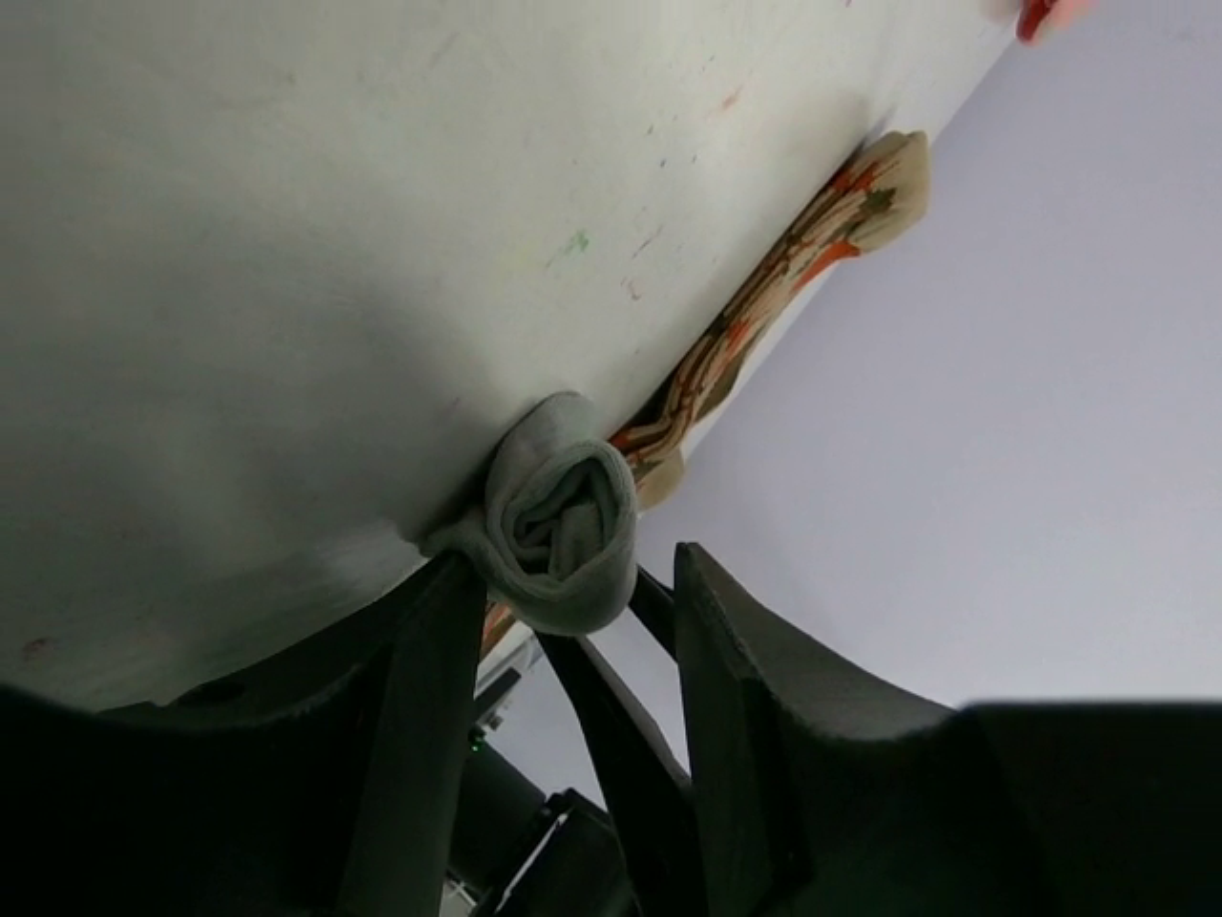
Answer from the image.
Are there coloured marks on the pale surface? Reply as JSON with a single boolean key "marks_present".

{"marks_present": true}

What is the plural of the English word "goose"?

Geese

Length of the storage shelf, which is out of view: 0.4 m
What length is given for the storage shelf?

0.4 m

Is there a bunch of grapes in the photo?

No, there are no grapes in view.

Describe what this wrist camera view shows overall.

A dark two-fingered gripper is positioned around a rolled piece of grey-green fabric on a pale, marked surface. Behind it lies a folded cloth patterned in beige, orange and brown. A plain pale background fills the right side, with dark equipment near the bottom.

Width of the rolled grey sock at (560,516) please.

3.5 cm

